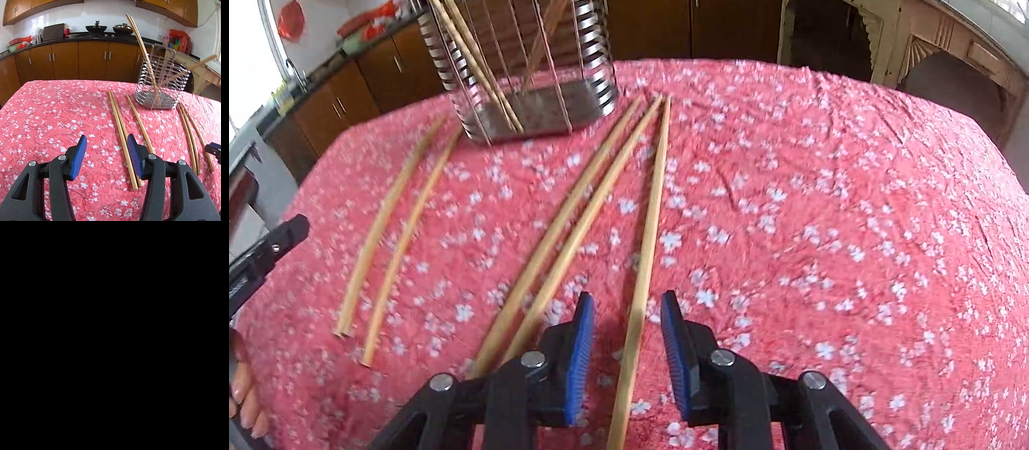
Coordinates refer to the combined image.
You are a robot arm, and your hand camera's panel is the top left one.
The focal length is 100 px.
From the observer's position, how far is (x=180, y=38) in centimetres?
116.4

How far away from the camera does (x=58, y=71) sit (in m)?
1.237

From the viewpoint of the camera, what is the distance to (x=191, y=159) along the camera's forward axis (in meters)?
0.152

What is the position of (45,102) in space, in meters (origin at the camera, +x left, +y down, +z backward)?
(0.175, -0.022, -0.245)

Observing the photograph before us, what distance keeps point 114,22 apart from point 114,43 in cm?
64.3

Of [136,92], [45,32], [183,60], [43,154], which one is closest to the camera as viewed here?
[43,154]

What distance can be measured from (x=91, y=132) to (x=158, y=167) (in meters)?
0.148

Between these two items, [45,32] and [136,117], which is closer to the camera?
[136,117]

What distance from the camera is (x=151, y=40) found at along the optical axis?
1442mm

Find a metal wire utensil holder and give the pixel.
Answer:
(160, 84)

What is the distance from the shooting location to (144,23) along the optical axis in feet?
4.127

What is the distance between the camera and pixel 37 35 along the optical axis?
1.139 m

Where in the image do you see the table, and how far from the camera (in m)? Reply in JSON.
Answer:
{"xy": [39, 119], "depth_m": 0.198}

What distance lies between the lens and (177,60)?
2.873 ft

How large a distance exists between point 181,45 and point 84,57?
155.1 centimetres

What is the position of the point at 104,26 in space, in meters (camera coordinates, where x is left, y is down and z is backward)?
(0.075, -1.109, -1.059)

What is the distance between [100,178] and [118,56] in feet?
4.284

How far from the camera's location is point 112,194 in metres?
0.111

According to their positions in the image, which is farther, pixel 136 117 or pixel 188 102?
pixel 188 102
